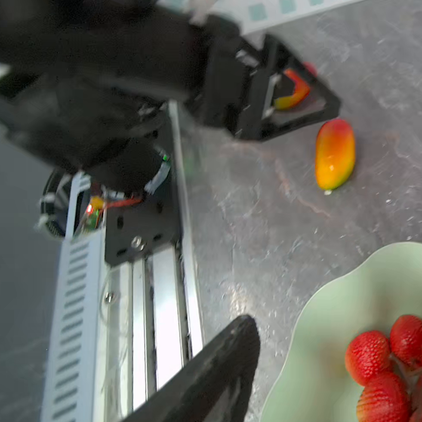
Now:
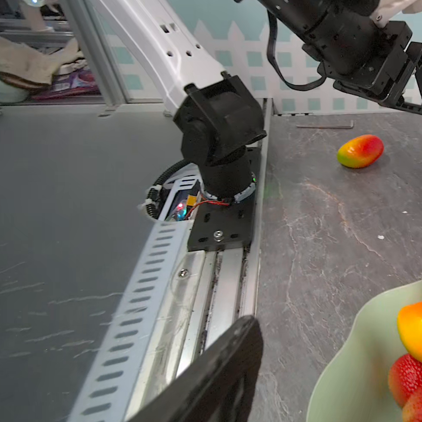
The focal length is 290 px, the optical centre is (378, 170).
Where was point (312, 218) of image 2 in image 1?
[246, 188]
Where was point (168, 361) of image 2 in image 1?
[120, 398]
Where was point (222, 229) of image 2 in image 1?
[141, 234]
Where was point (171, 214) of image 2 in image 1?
[81, 222]
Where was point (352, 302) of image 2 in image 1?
[305, 278]
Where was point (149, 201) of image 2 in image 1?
[45, 218]
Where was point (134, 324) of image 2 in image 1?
[72, 367]
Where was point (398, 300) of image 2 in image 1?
[342, 287]
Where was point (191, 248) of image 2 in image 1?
[112, 264]
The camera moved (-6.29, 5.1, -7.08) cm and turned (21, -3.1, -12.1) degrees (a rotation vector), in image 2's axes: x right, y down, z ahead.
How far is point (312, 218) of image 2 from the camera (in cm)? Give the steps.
In image 1: (246, 188)
Lens distortion: small
With the camera's turn undone = (246, 188) rotated by (-21, 3.1, 12.1) degrees = (243, 270)
Disparity in x = 243 - 312 = -69 px
Pixels from centre = 243 - 378 = -135 px
Depth = (focal length * move right - pixels from centre * move ahead) / disparity = (290 * (-6.29) - (-135) * (-7.08)) / (-69) = (-1824.1 - 955.8) / (-69) = -2779.9 / (-69) = 40.3 cm
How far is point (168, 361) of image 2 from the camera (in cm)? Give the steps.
In image 1: (120, 398)
Lens distortion: small, but non-square pixels can throw off triangulation
Estimated depth: about 25.6 cm
